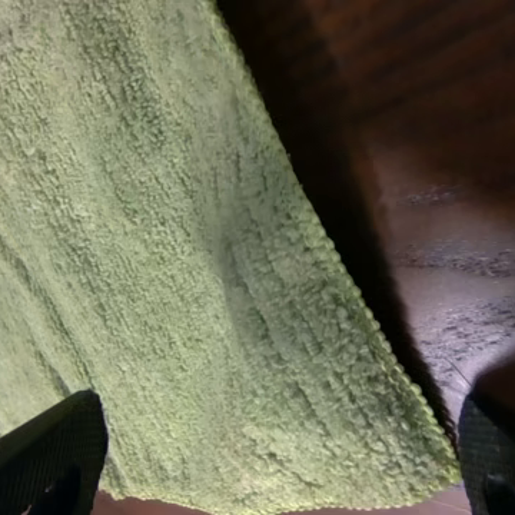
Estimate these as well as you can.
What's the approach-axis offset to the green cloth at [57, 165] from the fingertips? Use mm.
73

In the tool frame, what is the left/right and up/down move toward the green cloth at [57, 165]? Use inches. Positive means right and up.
[-2.8, 1.4]

